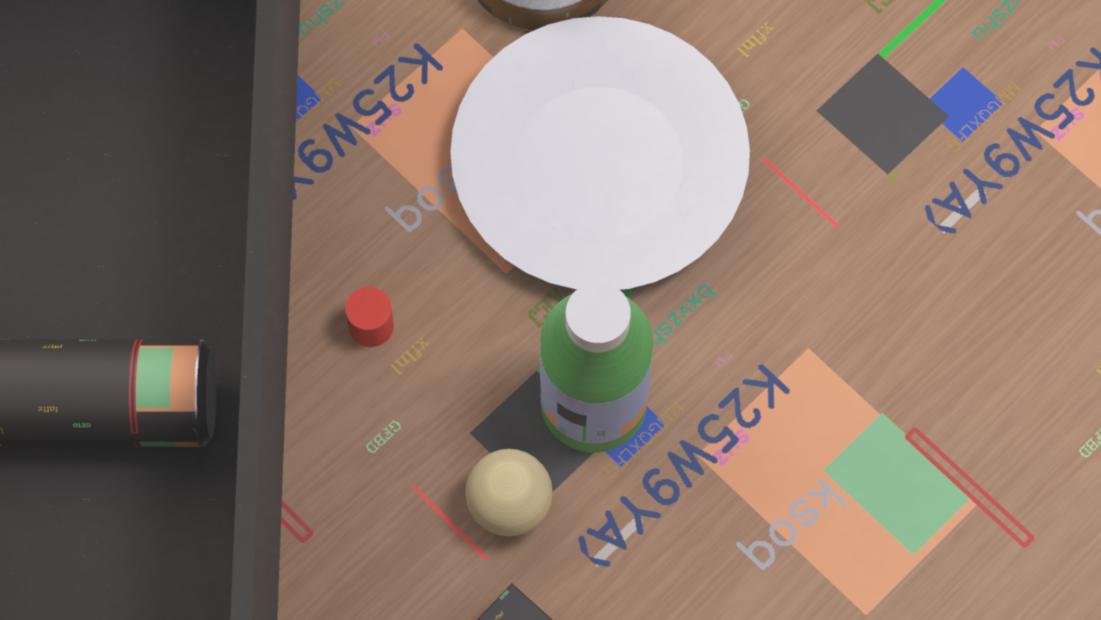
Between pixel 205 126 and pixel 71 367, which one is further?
pixel 205 126

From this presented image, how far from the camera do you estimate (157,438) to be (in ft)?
4.644

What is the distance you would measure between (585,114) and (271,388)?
0.241 meters

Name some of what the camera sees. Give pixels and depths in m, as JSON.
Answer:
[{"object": "cap", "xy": [370, 316], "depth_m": 1.448}, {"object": "ball", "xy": [509, 492], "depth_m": 1.400}]

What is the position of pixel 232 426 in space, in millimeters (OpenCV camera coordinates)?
(-160, 59, 1452)

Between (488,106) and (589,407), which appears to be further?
(488,106)

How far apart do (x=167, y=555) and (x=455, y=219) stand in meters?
0.229

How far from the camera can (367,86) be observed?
152.2 centimetres

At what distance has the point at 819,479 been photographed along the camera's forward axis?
1.446 m

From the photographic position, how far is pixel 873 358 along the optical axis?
146.9 cm

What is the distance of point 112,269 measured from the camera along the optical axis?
148.2 cm

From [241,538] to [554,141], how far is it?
309 mm

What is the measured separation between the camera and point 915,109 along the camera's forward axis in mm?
1518

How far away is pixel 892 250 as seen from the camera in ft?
4.887

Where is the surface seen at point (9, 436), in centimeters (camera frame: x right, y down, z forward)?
(-26.5, 6.2, 141.4)

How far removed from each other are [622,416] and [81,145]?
0.327 m

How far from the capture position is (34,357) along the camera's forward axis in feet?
4.628

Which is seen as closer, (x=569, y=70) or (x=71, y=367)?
(x=71, y=367)
